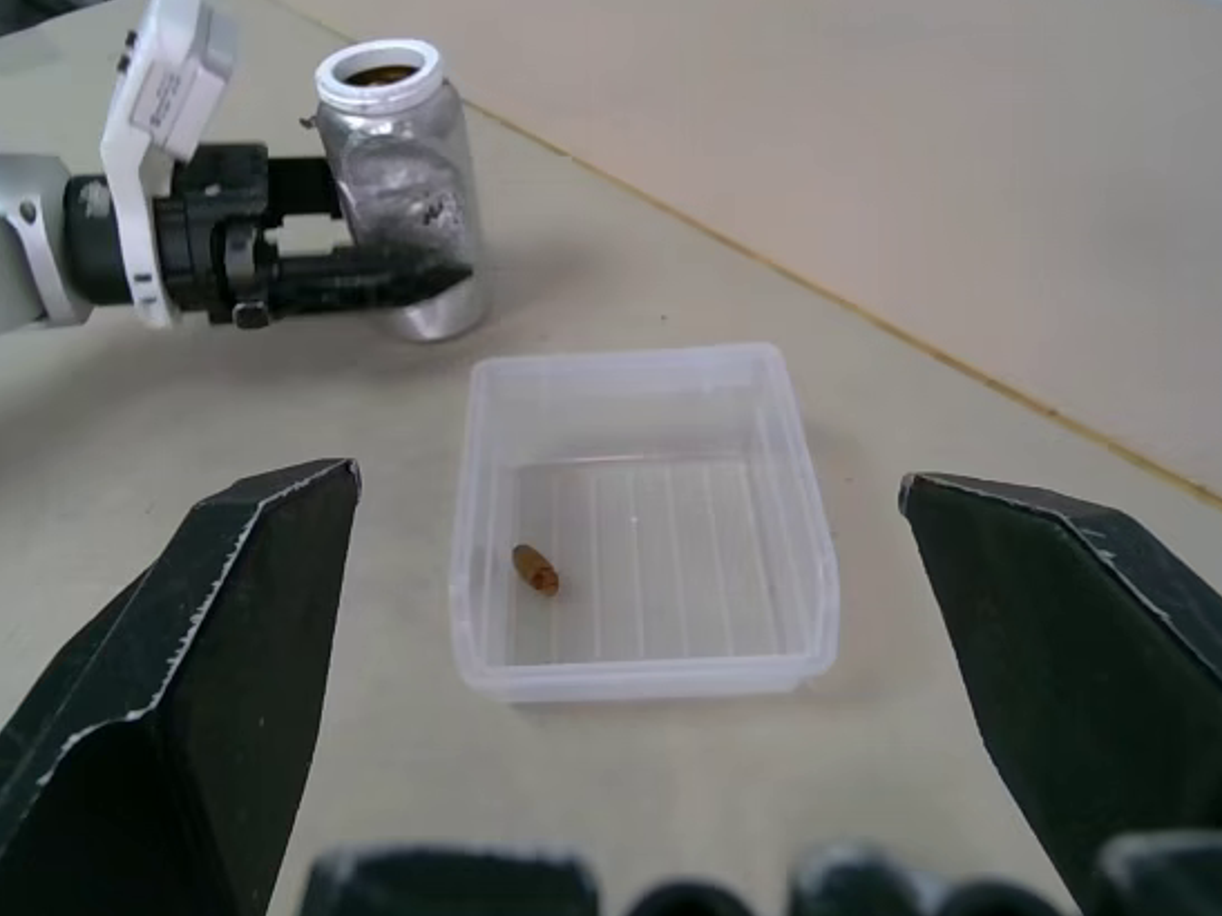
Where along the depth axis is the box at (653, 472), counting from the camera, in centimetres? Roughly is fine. around 31 centimetres
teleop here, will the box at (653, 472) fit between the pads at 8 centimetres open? no
